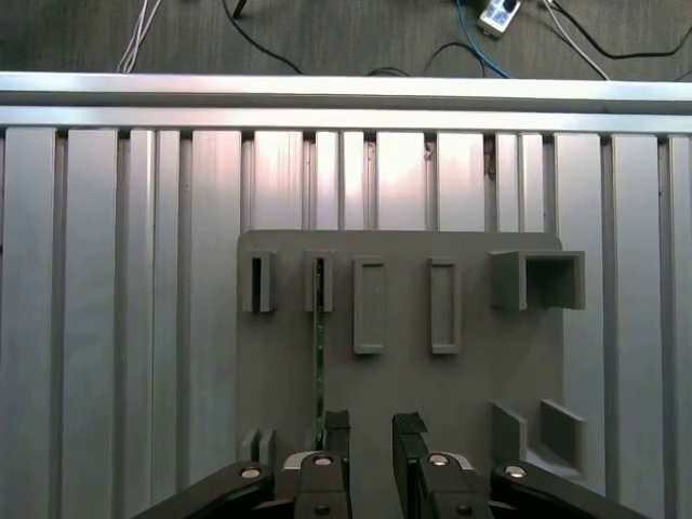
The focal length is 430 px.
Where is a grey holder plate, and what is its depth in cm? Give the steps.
Pixel: (443, 321)
Edge pixels: (237, 374), (561, 374)
Size in pixels = 561 - 237 = 324 px
Physical size ≈ 20.5 cm
Distance from the camera = focal length · physical size / size in pixels = 430 · 20.5 / 324 = 27.2 cm
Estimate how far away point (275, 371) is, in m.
0.265
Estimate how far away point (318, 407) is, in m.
0.259
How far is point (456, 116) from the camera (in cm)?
28.2
